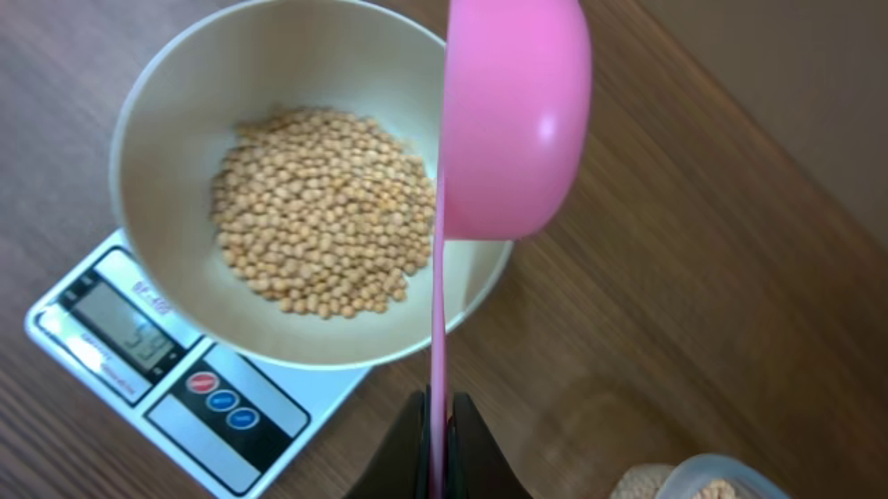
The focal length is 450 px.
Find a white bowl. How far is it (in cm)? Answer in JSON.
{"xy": [292, 53], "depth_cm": 22.6}
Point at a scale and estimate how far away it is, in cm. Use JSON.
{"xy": [229, 409], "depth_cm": 23.8}
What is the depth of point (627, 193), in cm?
35.3
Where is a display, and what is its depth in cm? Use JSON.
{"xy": [128, 327], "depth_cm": 23.3}
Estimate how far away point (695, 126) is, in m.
0.39
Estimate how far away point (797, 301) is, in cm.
37.6
